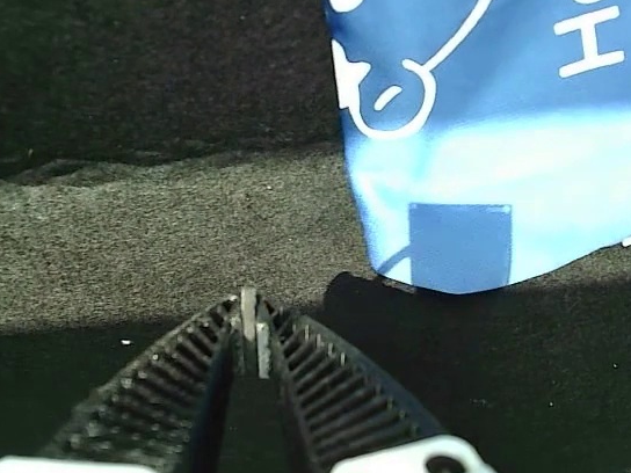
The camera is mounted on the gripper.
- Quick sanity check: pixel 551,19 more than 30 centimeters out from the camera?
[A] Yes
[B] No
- [B]
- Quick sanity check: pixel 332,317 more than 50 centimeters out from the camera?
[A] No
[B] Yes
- [A]
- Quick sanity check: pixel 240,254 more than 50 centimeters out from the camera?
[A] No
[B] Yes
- [A]
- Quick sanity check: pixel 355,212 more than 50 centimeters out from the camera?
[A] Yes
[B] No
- [B]
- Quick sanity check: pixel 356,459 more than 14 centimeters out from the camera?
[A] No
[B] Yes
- [A]
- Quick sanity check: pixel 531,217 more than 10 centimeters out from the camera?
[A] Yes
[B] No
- [A]
